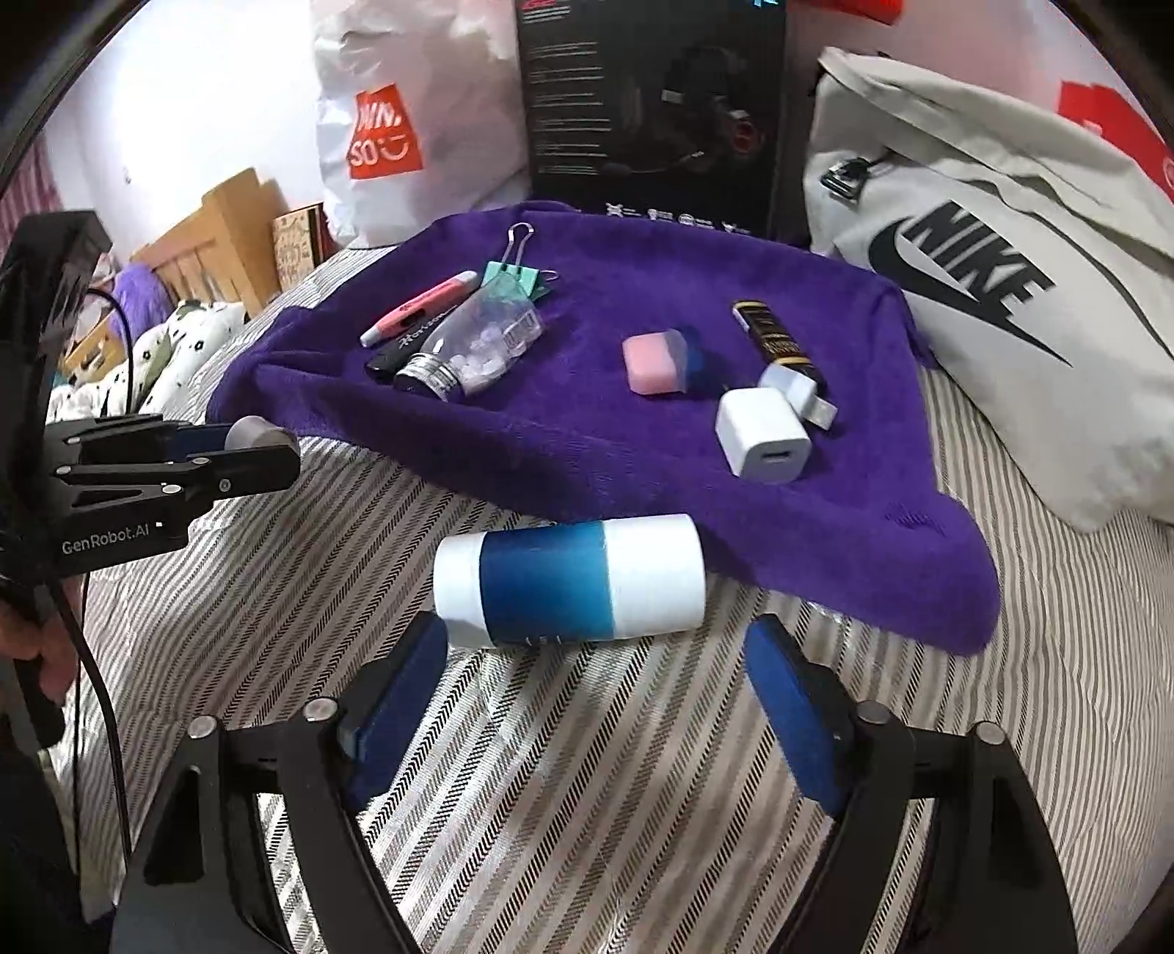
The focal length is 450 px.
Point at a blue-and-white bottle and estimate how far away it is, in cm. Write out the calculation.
Pixel: (569, 580)
Edge pixels: (433, 598), (705, 571)
Size in pixels = √((705 − 433)² + (598 − 571)²) = 273 px
Physical size ≈ 7.5 cm
Depth = focal length × physical size / size in pixels = 450 × 7.5 / 273 = 12.4 cm
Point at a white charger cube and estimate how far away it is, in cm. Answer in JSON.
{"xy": [764, 444], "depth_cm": 14.9}
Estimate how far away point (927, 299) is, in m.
0.190
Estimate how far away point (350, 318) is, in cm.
24.2
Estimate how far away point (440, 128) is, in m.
0.254
